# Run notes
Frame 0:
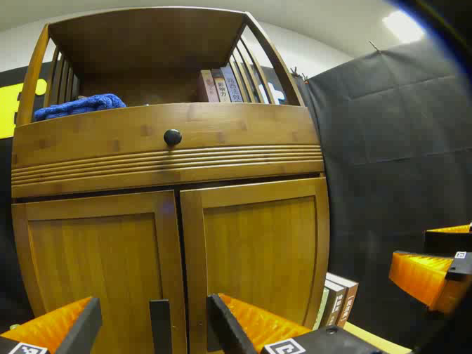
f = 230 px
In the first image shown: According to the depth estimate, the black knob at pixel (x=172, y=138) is 32.5 cm from the camera.
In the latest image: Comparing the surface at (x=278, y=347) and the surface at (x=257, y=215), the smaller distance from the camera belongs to the surface at (x=278, y=347).
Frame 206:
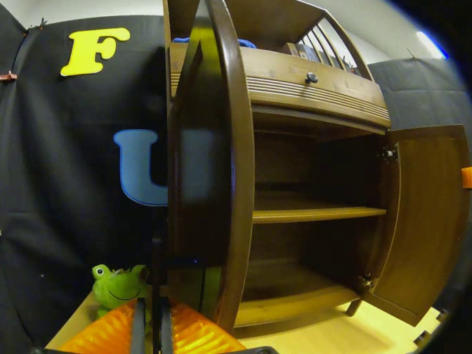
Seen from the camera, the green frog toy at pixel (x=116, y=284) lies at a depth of 40.9 cm.
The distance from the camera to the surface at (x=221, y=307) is 10.9 cm.
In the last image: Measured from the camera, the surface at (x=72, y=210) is 65.6 cm away.
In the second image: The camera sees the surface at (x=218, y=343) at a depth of 7.0 cm.
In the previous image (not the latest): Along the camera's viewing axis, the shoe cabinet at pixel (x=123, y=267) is 28.1 cm out.
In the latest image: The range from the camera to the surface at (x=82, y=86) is 67.0 cm.
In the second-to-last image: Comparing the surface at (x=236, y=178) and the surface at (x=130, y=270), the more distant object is the surface at (x=236, y=178).
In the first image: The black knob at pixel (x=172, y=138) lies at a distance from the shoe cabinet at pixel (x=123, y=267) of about 24.0 cm.
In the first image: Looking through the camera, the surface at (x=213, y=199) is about 34.7 cm away.
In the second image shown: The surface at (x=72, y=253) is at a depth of 65.0 cm.
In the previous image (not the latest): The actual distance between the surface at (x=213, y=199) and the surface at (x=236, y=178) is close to 5.5 cm.
